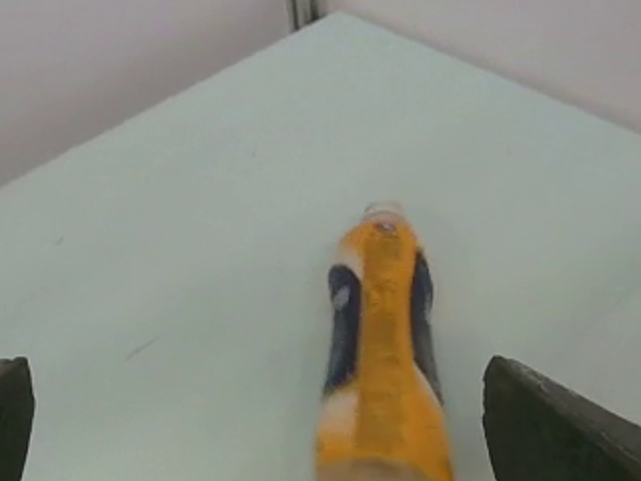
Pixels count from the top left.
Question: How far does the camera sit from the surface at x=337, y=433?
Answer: It's roughly 35.1 cm from the lens.

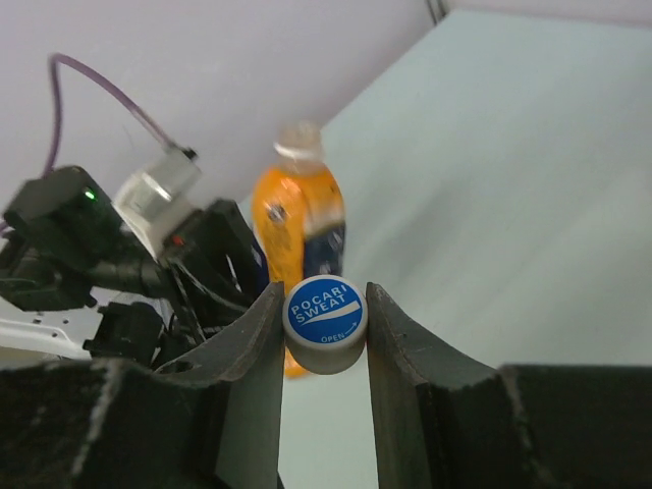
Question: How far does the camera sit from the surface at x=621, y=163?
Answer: It's roughly 42.6 cm from the lens.

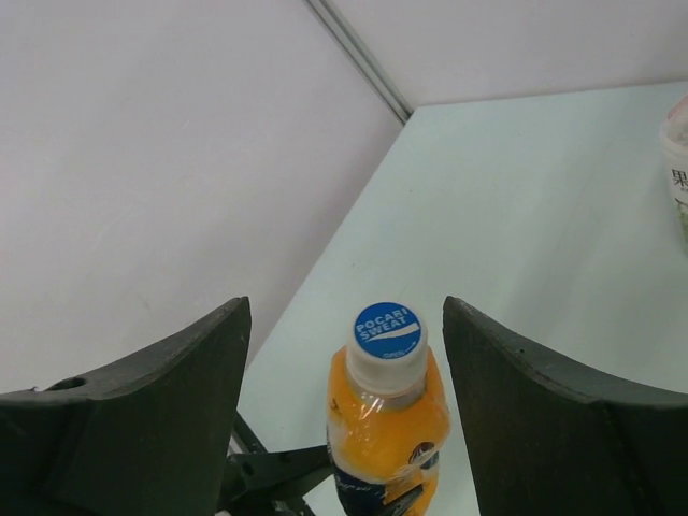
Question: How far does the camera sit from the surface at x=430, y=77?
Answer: It's roughly 78.6 cm from the lens.

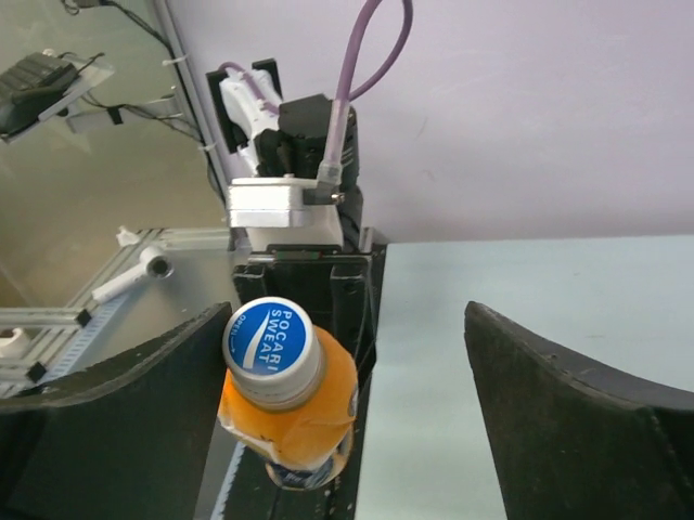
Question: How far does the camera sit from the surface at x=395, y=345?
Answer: It's roughly 64.6 cm from the lens.

